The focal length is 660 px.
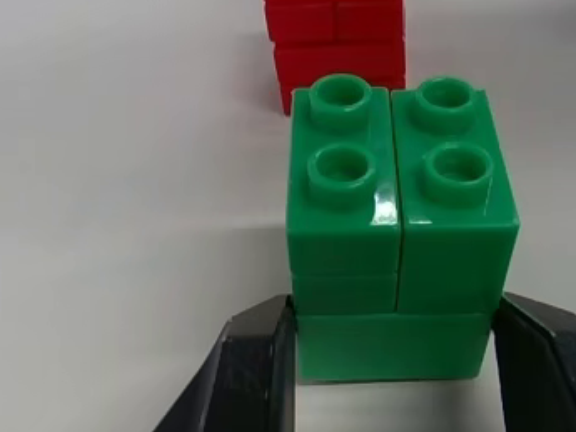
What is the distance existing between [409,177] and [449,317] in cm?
2.4

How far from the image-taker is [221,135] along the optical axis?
0.158 meters

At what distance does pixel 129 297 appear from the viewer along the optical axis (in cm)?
12.2

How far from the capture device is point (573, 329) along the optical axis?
0.084 meters

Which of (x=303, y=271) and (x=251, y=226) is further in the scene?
(x=251, y=226)

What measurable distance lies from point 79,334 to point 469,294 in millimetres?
68

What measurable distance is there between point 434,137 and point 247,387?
0.158 ft

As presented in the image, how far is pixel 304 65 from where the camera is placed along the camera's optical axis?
0.504 ft

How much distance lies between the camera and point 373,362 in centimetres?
10.2

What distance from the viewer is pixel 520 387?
0.302 ft

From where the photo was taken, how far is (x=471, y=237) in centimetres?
8.7

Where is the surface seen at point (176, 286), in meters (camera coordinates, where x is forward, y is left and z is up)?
(0.122, 0.020, -0.013)

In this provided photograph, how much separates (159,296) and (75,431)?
28mm

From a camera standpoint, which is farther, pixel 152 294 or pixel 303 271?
pixel 152 294

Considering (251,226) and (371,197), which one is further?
(251,226)

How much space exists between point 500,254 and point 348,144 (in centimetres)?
2.6

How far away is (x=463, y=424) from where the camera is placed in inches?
3.72

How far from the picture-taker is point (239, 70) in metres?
0.177

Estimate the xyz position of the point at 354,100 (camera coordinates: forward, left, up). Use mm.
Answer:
(109, -11, 18)

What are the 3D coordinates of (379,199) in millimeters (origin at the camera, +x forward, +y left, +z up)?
(92, -13, 2)

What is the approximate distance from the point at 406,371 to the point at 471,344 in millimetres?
13
